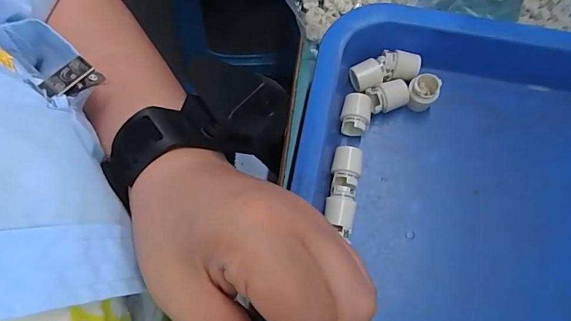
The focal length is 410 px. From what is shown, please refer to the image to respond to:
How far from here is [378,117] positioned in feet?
1.003

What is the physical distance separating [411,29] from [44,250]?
10.33 inches

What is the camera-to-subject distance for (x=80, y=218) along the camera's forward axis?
158mm

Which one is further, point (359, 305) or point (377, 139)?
point (377, 139)

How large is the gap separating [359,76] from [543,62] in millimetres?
135

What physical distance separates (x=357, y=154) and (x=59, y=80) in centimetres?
18.4

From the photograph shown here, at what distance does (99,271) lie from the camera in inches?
6.21

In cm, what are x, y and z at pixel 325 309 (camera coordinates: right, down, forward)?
(1.3, 4.7, 12.9)

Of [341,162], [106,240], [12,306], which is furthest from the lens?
[341,162]

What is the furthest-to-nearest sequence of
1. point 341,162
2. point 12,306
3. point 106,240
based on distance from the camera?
point 341,162, point 106,240, point 12,306

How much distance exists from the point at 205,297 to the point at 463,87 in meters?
0.260

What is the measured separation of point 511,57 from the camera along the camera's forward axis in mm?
298

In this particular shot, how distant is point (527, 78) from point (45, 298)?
335 mm

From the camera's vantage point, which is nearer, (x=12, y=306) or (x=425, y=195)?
(x=12, y=306)

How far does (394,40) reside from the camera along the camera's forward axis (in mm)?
299

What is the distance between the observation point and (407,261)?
0.905 ft

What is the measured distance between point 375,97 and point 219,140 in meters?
0.140

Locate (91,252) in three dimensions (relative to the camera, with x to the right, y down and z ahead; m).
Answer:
(-0.075, 0.036, 0.158)

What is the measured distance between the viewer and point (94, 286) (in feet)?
0.506

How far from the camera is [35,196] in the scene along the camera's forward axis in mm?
148

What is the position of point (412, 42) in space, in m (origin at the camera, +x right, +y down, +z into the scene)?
(0.094, -0.087, 0.299)

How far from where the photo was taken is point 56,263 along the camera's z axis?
147 mm

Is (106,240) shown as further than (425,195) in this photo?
No
